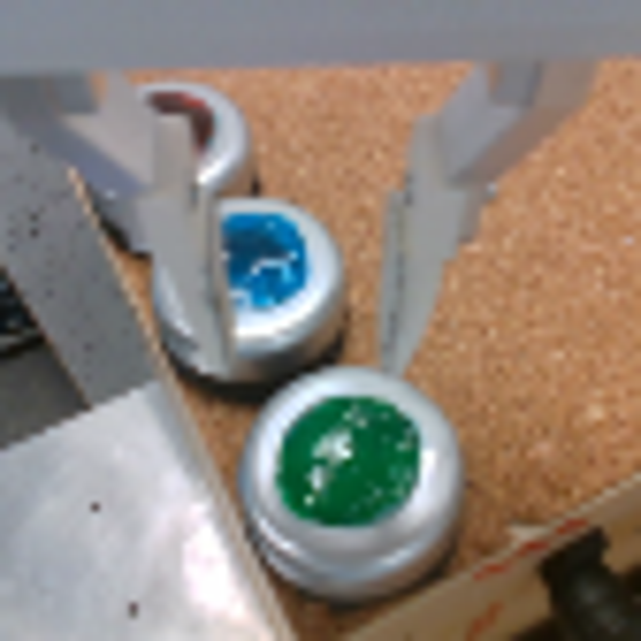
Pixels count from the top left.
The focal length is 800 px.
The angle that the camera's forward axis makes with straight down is 34 deg.
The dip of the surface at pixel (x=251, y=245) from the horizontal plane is 10 deg.
